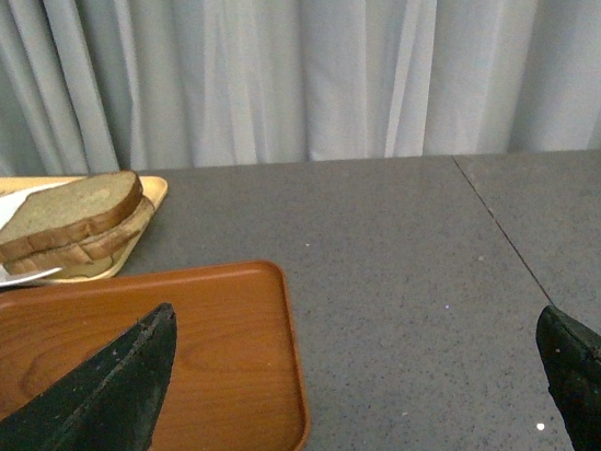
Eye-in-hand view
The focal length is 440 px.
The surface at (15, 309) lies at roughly 449 mm from the camera.
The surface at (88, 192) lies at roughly 504 mm from the camera.
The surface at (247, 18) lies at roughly 568 mm from the camera.
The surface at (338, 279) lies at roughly 464 mm from the camera.
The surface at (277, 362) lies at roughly 376 mm from the camera.
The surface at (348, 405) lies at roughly 341 mm from the camera.
